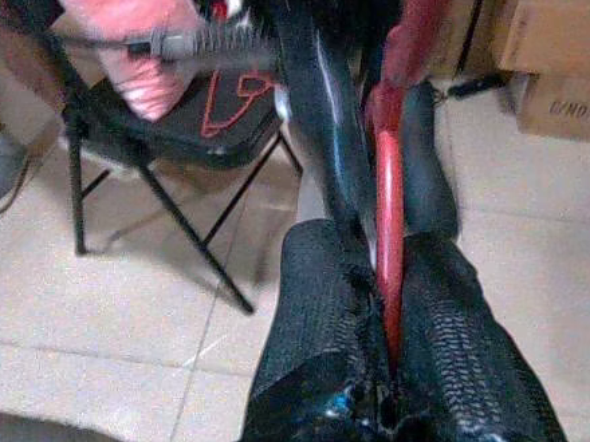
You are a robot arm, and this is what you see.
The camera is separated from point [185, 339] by 106 centimetres.
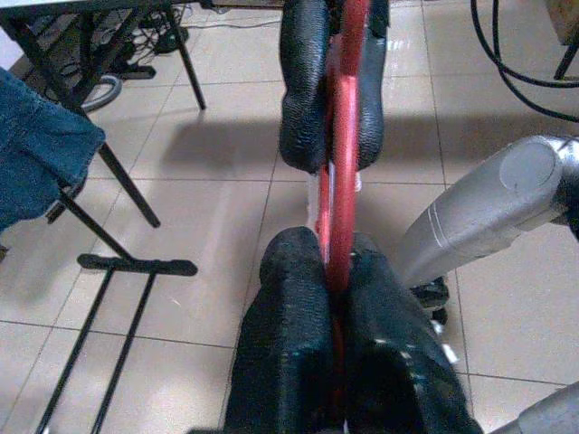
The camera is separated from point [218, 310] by 98 centimetres.
